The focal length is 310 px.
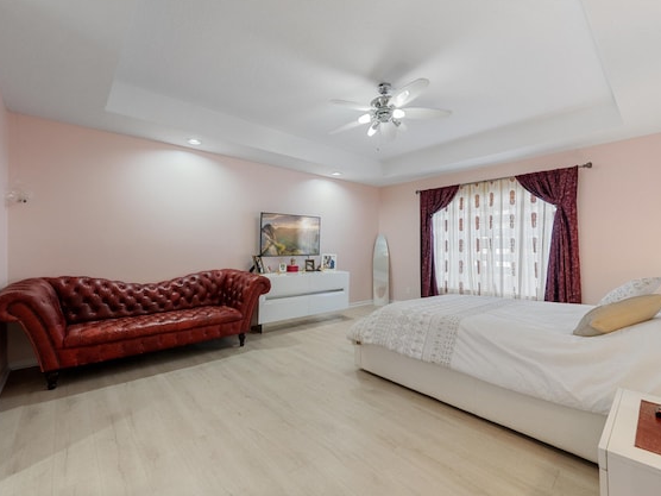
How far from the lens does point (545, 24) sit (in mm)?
2135

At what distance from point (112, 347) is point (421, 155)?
15.8ft

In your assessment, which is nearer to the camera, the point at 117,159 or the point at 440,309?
the point at 440,309

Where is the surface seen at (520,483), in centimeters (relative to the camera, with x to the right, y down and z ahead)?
(94, 117, 155)

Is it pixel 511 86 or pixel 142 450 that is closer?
pixel 142 450

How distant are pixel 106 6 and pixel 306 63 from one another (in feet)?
4.66

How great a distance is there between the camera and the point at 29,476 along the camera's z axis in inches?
61.2

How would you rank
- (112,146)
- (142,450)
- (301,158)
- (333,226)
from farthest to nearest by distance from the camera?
1. (333,226)
2. (301,158)
3. (112,146)
4. (142,450)

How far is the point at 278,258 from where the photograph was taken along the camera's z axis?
4891 mm

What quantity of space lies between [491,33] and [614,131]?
2338 millimetres

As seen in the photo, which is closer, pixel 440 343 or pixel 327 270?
pixel 440 343

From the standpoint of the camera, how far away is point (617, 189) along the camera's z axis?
375cm

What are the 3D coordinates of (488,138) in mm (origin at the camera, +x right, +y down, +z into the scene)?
(2165, -1510, 4247)

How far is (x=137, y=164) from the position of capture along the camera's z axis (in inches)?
141

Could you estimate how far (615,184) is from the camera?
376 cm

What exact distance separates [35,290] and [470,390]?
11.3ft

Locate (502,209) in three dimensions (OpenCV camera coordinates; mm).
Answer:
(2584, -577, 4660)

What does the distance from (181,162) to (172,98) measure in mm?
850

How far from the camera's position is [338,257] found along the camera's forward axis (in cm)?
572

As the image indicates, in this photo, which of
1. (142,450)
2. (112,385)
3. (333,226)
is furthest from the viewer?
(333,226)

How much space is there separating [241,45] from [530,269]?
447 centimetres

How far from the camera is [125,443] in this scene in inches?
72.4

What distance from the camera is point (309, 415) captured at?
217cm
